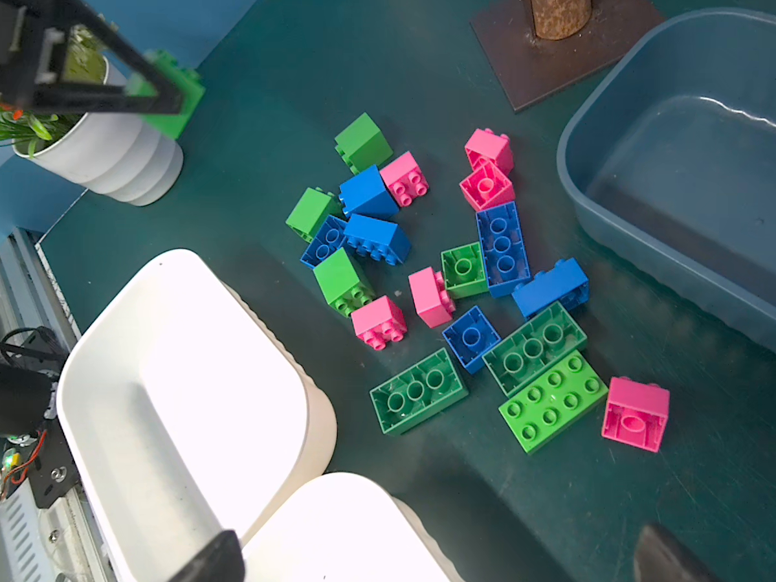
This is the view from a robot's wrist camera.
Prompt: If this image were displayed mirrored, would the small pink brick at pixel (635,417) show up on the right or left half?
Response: Left.

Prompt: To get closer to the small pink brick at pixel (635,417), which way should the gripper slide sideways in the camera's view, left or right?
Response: Right.

